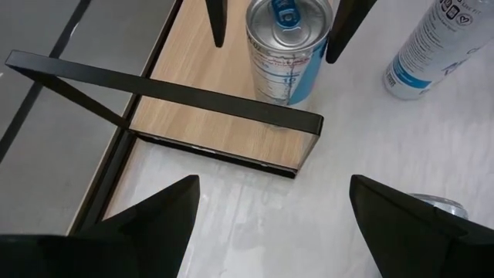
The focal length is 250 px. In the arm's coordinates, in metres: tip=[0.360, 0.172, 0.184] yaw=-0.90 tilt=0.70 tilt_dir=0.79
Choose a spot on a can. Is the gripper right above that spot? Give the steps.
Can: pixel (287, 23)
Spot straight below the gripper: (275, 213)
Offset right in the picture ~ 0.012 m
Offset up in the picture ~ 0.096 m
Picture right, in the arm's axes = (cos(yaw), sin(yaw)) = (cos(-0.90), sin(-0.90)) = (0.622, -0.783)
Picture up, in the arm's axes = (-sin(yaw), cos(yaw)) = (0.783, 0.622)
Move = offset right * picture right + offset up * picture up = 0.012 * (0.622, -0.783) + 0.096 * (0.783, 0.622) = (0.083, 0.050) m
Target = tip + move = (0.360, 0.172) + (0.083, 0.050) = (0.443, 0.222) m
Length of the move = sqrt(0.083**2 + 0.050**2) = 0.097 m
Lined up (within 0.02 m)? 0.097 >= 0.02, so no
